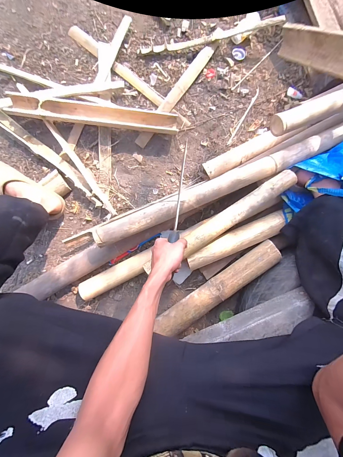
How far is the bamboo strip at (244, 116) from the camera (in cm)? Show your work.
Endpoints: (259, 89), (227, 146)
True size ~ 25.0 cm
Size in pixels = sqrt((259 - 227)**2 + (146 - 89)**2) = 65 px
Focal length ~ 210 px
Depth = focal length * true size / size in pixels = 210 * 25.0 / 65 = 80.8 cm
